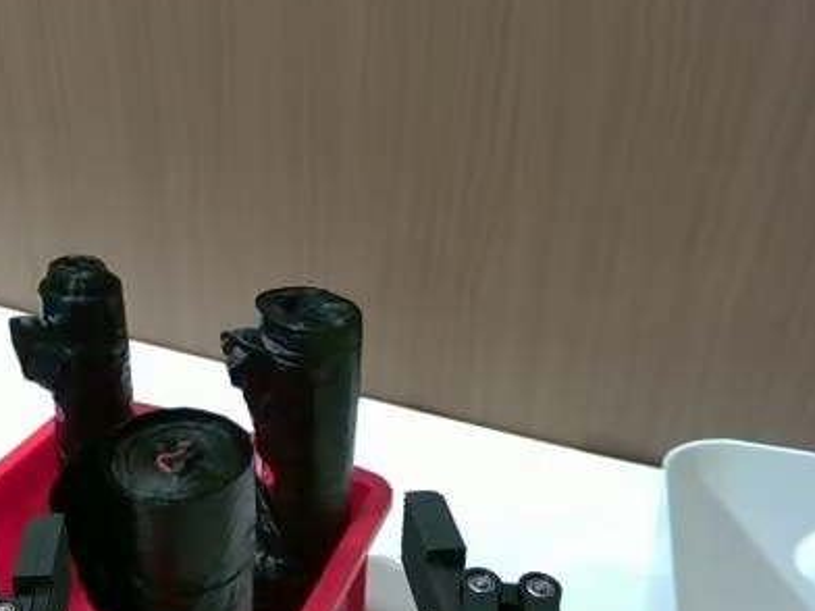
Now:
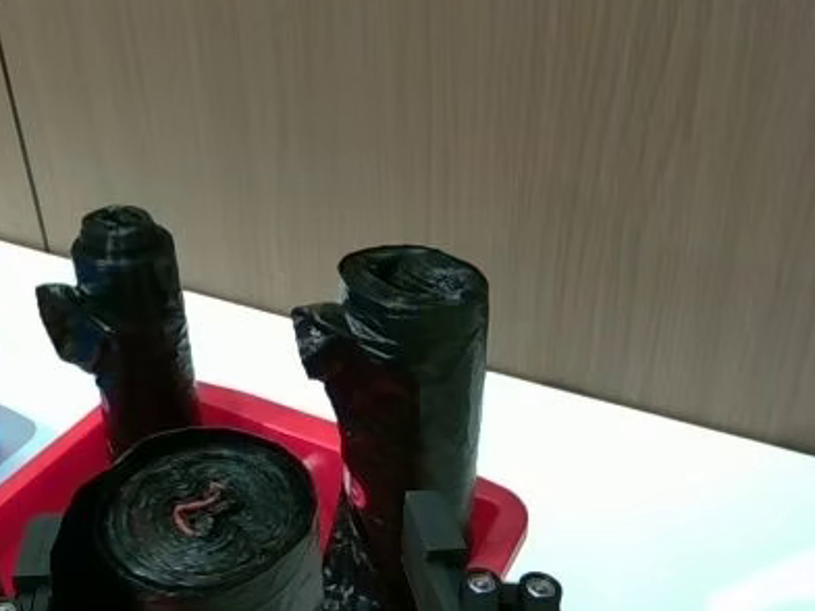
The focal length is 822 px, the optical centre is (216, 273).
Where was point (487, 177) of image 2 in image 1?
[361, 238]
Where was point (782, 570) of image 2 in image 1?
[579, 539]
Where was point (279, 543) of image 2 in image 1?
[230, 475]
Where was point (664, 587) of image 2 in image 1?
[495, 555]
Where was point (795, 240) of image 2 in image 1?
[584, 289]
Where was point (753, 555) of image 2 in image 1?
[559, 530]
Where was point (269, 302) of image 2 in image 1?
[178, 342]
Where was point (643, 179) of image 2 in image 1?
[478, 242]
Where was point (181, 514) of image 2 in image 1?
[162, 460]
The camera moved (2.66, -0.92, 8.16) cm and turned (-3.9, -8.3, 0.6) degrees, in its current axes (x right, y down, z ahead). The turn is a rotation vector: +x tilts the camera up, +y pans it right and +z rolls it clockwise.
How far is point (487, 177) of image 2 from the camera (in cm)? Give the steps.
Match in image 1: (361, 238)
Lens distortion: small
With the camera's turn undone = (361, 238) rotated by (3.9, 8.3, -0.6) degrees = (488, 177)
Disparity in x = 488 − 487 = 1 px, too small to triangulate
Estimated depth ≈ 41.4 cm
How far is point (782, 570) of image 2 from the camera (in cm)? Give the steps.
Match in image 1: (579, 539)
Lens distortion: small
With the camera's turn undone = (579, 539) rotated by (3.9, 8.3, -0.6) degrees = (726, 492)
Disparity in y = 492 − 570 = -78 px
Pixels from centre = 492 − 273 = 219 px
Depth = (focal length × move down − pixels from centre × move ahead) ÷ disparity = (822 × (-0.92) − 219 × 8.16) ÷ (-78) = (-756.24 − 1787.04) ÷ (-78) = -2543.28 ÷ (-78) = 32.6 cm
